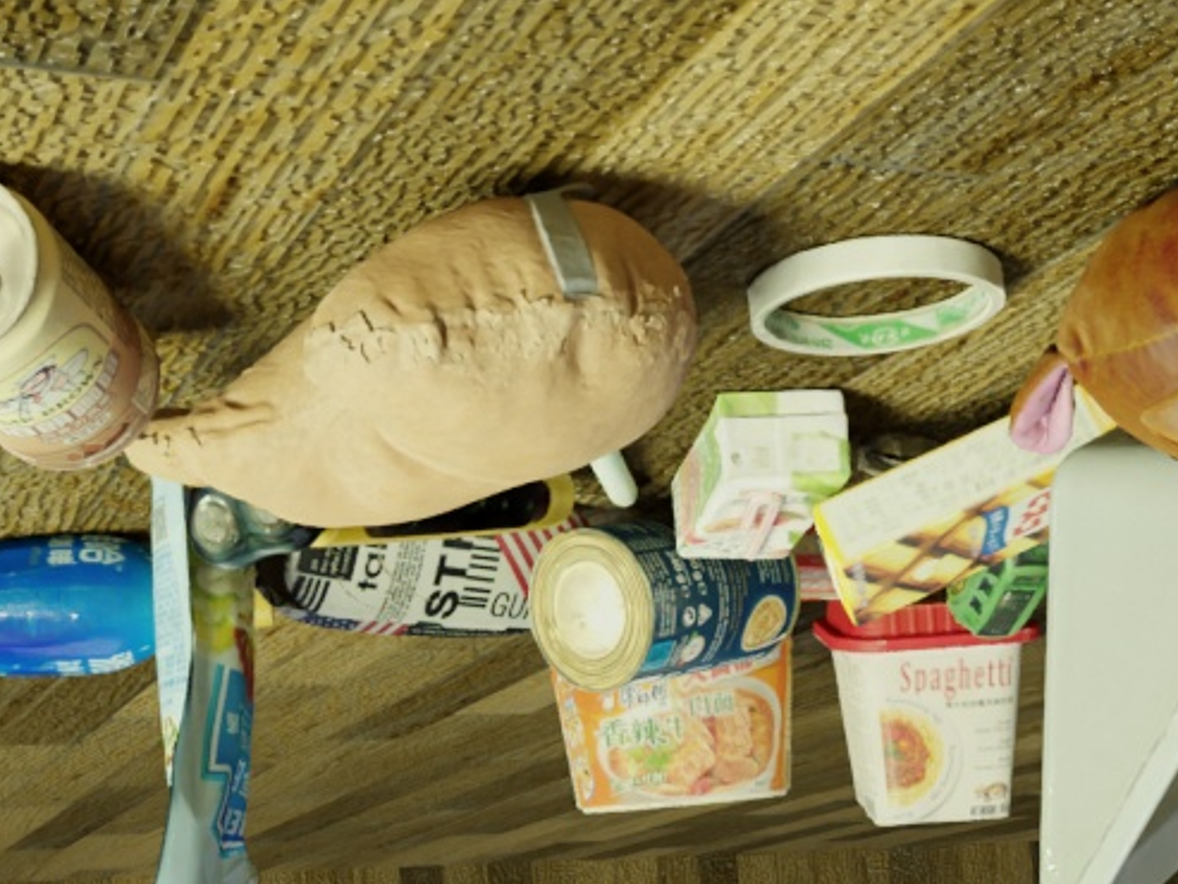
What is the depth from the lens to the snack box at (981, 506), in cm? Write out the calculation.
Edges: (823, 559), (1113, 424)
True size across the line of sight: about 13.1 cm
Size in the image = sqrt((1113 - 823)^2 + (559 - 424)^2) = 320 px
Focal length: about 2190 px
Distance = focal length * true size / size in the image = 2190 * 13.1 / 320 = 89.7 cm
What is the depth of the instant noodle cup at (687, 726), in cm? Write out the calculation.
Edges: (565, 754), (790, 716)
True size across the line of sight: about 12.9 cm
Size in the image = sqrt((790 - 565)^2 + (754 - 716)^2) = 228 px
Distance = focal length * true size / size in the image = 2190 * 12.9 / 228 = 123.9 cm
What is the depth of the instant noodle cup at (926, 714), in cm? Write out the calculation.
Edges: (812, 632), (1040, 632)
True size across the line of sight: about 12.8 cm
Size in the image = 1040 - 812 = 228 px
Distance = focal length * true size / size in the image = 2190 * 12.8 / 228 = 122.9 cm
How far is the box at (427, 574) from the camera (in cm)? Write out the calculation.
Edges: (259, 588), (534, 570)
True size across the line of sight: about 12.6 cm
Size in the image = sqrt((534 - 259)^2 + (588 - 570)^2) = 276 px
Distance = focal length * true size / size in the image = 2190 * 12.6 / 276 = 100.0 cm
